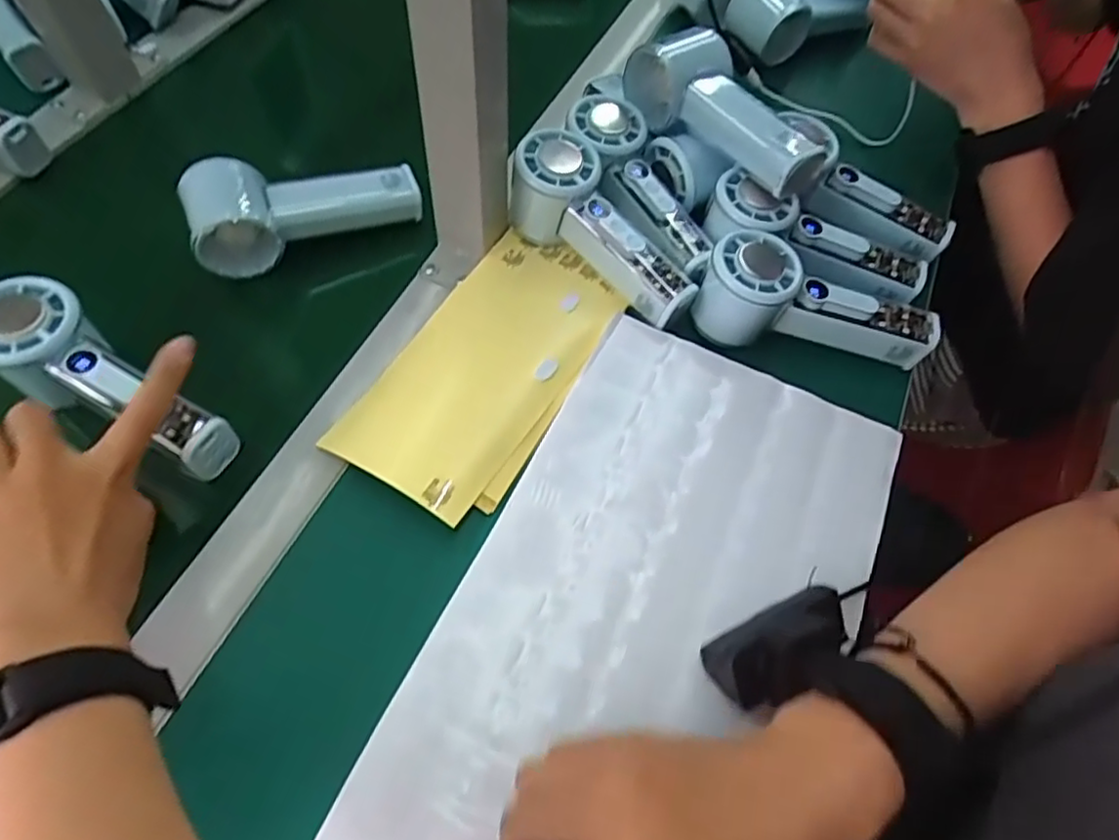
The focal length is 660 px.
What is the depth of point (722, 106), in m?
0.43
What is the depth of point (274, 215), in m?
0.42
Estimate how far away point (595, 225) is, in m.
0.42
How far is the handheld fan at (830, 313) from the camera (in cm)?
43.6
